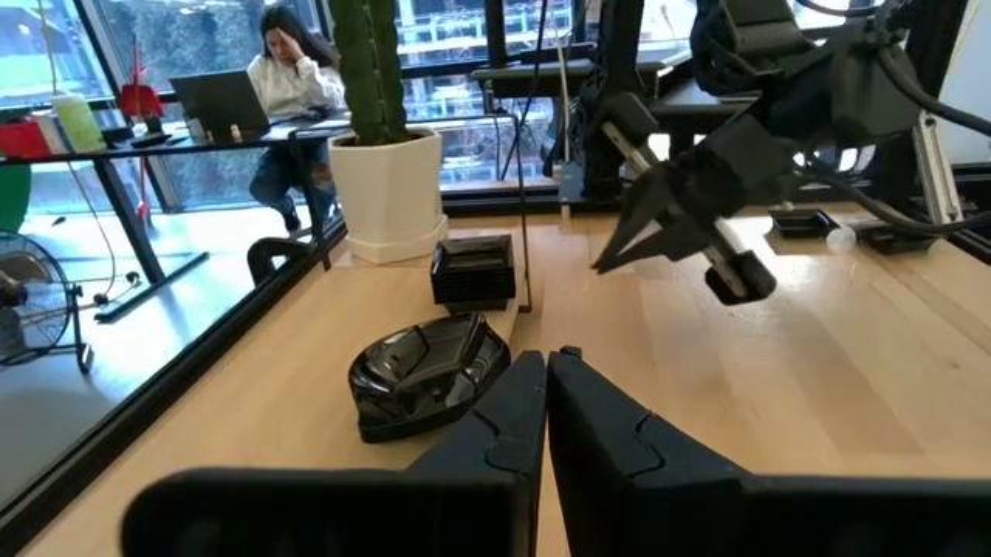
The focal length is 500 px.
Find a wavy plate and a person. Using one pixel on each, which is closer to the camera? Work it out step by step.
Wavy plate: at (426, 372), depth: about 30.4 cm
Person: at (296, 64), depth: about 239.6 cm
Depths: 30.4 < 239.6
Closer to the camera: wavy plate
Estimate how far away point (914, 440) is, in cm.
30.1
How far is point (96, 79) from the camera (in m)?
3.149
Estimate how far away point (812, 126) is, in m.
0.330
